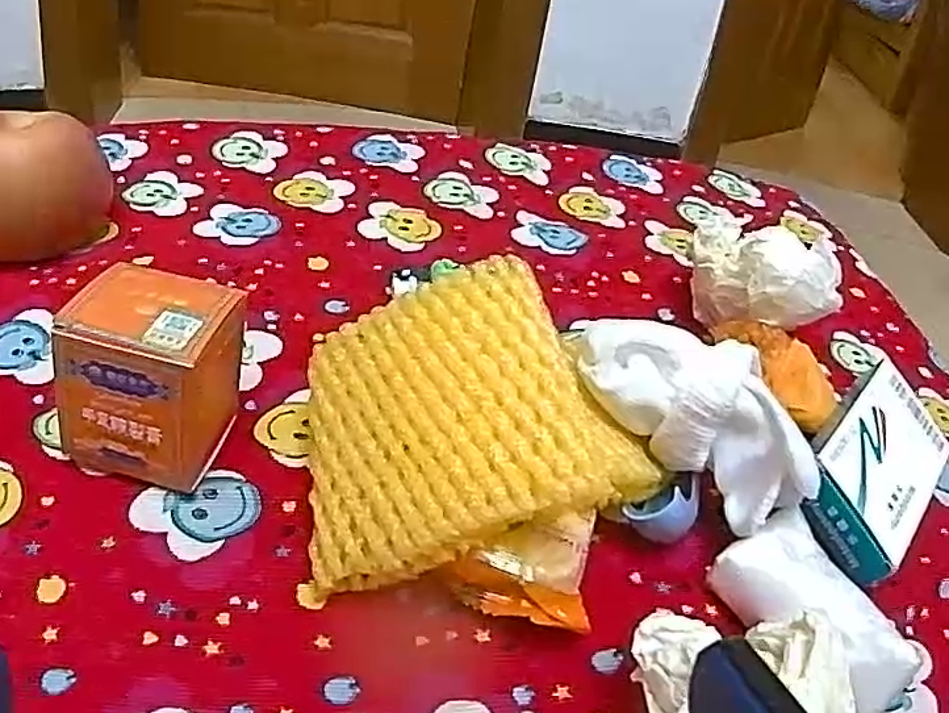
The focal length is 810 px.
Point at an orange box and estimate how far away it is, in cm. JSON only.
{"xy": [150, 372], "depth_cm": 21.0}
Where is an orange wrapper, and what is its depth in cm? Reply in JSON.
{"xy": [525, 566], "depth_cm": 20.7}
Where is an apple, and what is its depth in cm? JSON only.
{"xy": [25, 182], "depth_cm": 29.7}
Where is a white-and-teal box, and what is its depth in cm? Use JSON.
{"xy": [879, 458], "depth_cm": 24.1}
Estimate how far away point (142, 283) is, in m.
0.229
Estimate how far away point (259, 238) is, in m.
0.344
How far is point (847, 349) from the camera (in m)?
0.336
